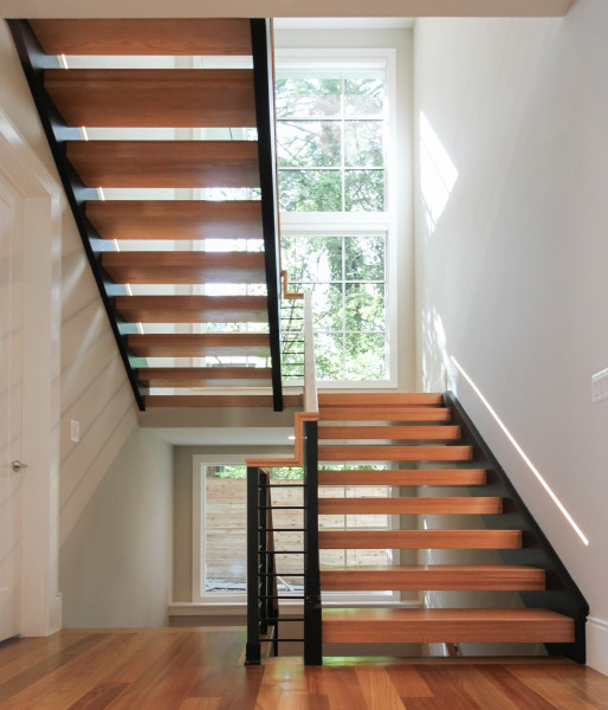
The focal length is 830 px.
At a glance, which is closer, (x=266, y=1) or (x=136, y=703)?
(x=136, y=703)

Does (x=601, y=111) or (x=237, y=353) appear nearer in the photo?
(x=601, y=111)

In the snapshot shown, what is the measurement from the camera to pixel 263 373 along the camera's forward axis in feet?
19.9

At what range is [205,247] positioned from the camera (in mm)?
8177

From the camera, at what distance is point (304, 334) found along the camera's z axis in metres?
5.45

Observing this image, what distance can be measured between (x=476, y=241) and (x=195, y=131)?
3657mm

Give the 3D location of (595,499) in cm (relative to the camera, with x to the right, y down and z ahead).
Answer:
(115, 57, 330)

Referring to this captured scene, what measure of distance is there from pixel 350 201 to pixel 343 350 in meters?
1.46

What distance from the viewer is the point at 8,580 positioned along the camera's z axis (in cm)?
392

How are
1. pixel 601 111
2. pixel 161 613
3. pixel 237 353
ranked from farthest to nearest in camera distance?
pixel 161 613 > pixel 237 353 > pixel 601 111

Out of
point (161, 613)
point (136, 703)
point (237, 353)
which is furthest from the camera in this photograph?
point (161, 613)

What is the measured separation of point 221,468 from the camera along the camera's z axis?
8.30 metres

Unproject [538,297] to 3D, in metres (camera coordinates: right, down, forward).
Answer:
(1.13, -0.28, 4.01)

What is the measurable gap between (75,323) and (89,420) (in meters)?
0.62

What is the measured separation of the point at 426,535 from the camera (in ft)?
13.5

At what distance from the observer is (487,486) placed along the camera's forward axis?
15.8 ft

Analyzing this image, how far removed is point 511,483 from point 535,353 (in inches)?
33.2

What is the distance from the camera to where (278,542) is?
26.7 feet

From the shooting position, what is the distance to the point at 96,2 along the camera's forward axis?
348 cm

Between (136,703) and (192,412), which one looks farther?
(192,412)

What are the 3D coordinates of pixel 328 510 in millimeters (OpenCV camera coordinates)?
(122, 780, 4192)

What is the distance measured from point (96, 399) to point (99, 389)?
0.36 ft

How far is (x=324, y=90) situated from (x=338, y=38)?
502 mm
